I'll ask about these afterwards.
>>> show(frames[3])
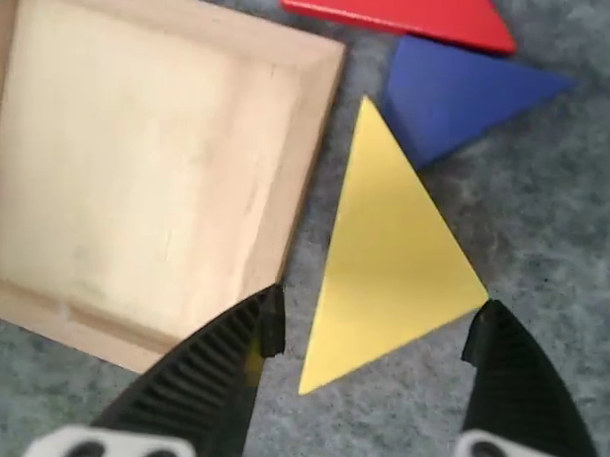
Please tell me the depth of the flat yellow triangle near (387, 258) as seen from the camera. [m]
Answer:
0.127
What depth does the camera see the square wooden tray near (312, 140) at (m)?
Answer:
0.141
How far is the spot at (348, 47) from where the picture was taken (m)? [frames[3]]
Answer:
0.141
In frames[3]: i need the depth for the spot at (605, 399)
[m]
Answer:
0.142
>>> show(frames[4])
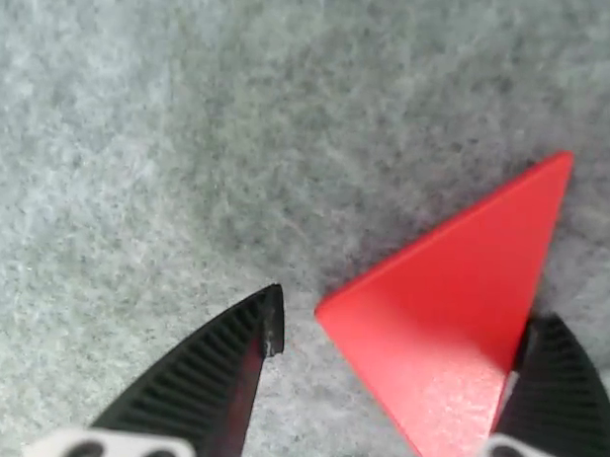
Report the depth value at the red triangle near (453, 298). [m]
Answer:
0.105
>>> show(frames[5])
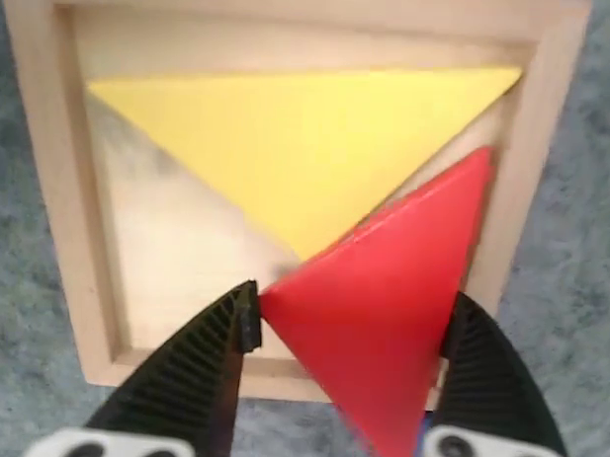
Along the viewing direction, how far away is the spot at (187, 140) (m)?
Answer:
0.115
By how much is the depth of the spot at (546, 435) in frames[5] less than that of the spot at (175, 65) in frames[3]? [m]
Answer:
0.073
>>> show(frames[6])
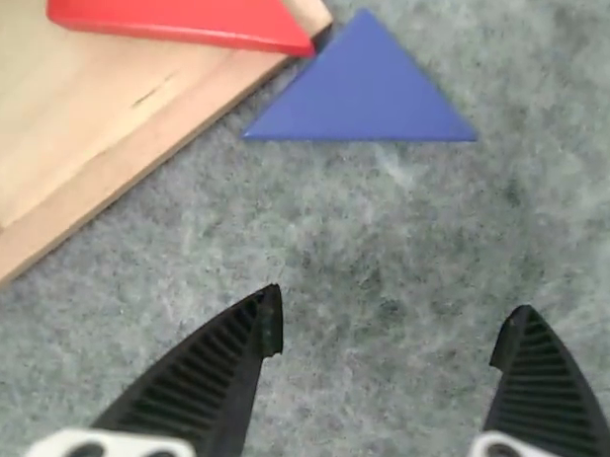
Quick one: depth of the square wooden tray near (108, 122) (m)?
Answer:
0.129
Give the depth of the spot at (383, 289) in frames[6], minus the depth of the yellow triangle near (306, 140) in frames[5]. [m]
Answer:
0.028
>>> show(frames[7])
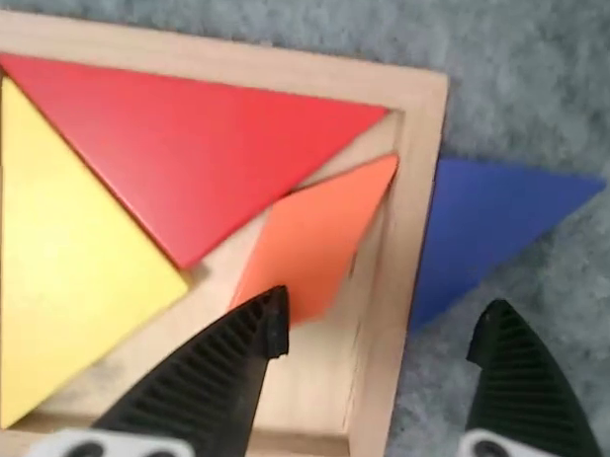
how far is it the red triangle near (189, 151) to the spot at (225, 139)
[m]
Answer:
0.010
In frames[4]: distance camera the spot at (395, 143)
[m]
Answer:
0.105
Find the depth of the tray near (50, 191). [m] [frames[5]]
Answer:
0.122
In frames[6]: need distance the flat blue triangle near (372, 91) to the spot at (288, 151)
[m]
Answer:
0.030
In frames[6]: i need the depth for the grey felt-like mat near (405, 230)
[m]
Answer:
0.143
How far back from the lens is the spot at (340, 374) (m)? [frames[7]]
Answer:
0.141
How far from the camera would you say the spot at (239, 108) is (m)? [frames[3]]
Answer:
0.149
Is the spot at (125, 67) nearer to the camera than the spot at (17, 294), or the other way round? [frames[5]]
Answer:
spot at (125, 67)
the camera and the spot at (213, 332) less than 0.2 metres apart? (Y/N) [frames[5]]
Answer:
Y
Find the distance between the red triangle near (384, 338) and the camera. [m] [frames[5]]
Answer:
0.119
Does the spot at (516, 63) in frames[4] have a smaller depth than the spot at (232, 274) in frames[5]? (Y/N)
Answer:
Y
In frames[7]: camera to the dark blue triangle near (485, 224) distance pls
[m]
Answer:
0.124
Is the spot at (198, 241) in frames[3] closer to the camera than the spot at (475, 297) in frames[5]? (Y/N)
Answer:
N
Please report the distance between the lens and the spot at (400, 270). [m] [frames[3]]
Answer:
0.127
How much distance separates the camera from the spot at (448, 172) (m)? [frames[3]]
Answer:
0.141
